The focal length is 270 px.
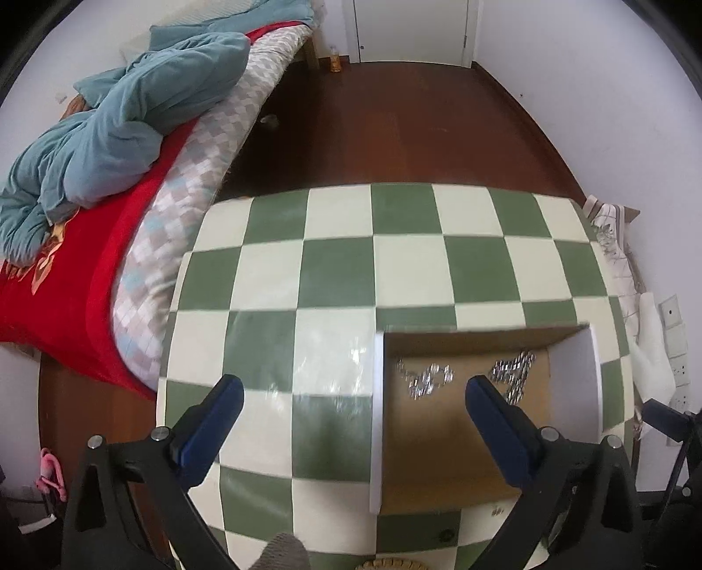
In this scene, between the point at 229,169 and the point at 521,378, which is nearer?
the point at 521,378

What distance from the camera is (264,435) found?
21.3 centimetres

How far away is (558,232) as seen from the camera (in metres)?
0.266

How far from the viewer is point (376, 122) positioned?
3.508 feet

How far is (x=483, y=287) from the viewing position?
0.248 m

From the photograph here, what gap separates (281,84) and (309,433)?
2.018 m

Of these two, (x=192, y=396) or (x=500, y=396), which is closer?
(x=500, y=396)

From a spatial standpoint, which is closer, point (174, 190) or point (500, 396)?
point (500, 396)

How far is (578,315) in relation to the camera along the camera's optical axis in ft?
0.736

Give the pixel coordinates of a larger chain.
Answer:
[516,373]

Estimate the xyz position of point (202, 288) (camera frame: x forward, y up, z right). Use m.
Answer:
(0.276, 0.010, -0.174)

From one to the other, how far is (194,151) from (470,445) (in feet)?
1.948

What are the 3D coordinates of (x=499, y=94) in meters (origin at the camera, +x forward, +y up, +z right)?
(1.163, 1.307, 0.941)

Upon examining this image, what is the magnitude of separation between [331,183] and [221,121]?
532 mm

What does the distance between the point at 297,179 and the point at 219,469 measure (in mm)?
976

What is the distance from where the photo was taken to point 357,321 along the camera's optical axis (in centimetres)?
24.7

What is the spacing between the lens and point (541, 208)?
28.2 centimetres

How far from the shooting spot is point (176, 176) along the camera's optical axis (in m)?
0.350
